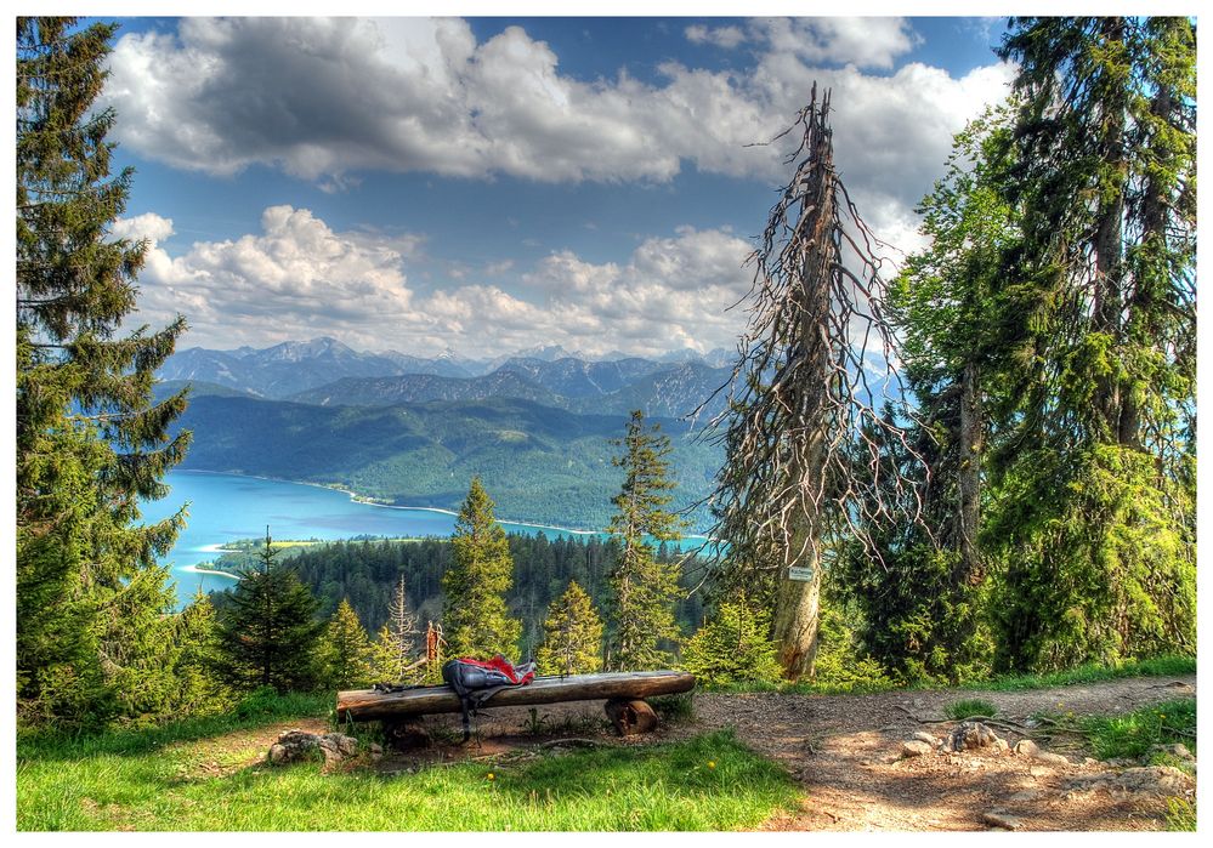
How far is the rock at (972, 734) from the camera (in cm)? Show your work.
Edge pixels: (949, 745), (1000, 740)
Actual span ~ 38.2 cm
Apparent span = sqrt((1000 - 949)**2 + (745 - 740)**2) = 51 px
Focal length ~ 670 px
Depth = focal length * actual span / apparent span = 670 * 38.2 / 51 = 501.8 cm
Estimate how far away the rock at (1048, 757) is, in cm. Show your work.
Edge pixels: (1032, 756), (1069, 763)
Actual span ~ 26.3 cm
Apparent span = sqrt((1069 - 1032)**2 + (763 - 756)**2) = 38 px
Depth = focal length * actual span / apparent span = 670 * 26.3 / 38 = 463.7 cm
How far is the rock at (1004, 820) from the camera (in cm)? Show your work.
Edge pixels: (982, 818), (1022, 825)
Actual span ~ 23.2 cm
Apparent span = sqrt((1022 - 982)**2 + (825 - 818)**2) = 41 px
Depth = focal length * actual span / apparent span = 670 * 23.2 / 41 = 379.1 cm
